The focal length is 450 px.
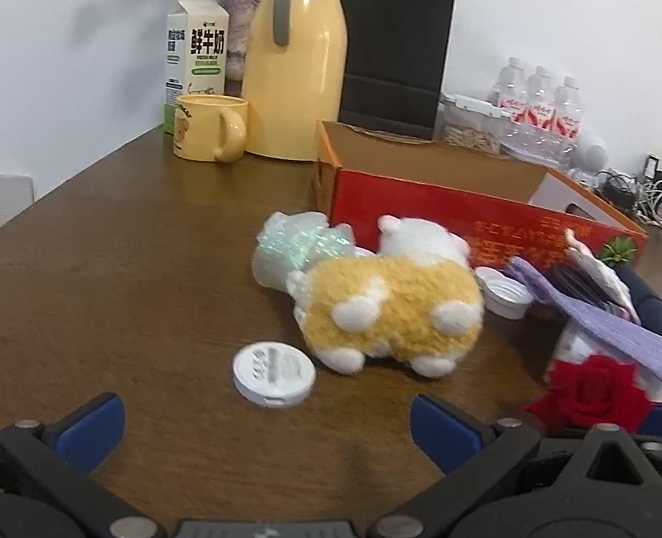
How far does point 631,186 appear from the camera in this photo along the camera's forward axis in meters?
0.797

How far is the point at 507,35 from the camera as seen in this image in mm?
744

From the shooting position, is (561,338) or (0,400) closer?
(0,400)

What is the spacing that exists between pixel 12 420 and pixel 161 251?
0.185m

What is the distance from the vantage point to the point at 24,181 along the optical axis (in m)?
0.850

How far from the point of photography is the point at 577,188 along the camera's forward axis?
19.82 inches

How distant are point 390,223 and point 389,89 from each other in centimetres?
48.3

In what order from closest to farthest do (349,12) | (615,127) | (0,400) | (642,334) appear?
1. (0,400)
2. (642,334)
3. (349,12)
4. (615,127)

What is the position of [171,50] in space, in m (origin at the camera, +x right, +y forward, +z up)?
(-0.234, 0.609, 0.338)

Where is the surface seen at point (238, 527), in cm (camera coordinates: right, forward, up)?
(-1.2, 5.7, -3.8)

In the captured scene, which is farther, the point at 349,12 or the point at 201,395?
the point at 349,12

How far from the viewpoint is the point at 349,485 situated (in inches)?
6.93

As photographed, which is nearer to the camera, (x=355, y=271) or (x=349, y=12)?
(x=355, y=271)

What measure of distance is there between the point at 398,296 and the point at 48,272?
23.4 centimetres

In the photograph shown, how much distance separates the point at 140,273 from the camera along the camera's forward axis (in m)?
0.293

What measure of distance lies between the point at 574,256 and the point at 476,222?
0.084m

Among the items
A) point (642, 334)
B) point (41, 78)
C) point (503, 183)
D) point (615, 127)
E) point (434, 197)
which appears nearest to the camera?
point (642, 334)

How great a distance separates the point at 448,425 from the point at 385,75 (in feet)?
2.198

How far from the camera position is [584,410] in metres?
0.166

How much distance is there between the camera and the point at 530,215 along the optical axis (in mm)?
353

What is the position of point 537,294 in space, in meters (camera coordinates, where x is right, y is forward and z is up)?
(0.130, 0.264, -0.015)

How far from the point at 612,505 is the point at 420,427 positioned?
80 mm

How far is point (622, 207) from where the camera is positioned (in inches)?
31.41
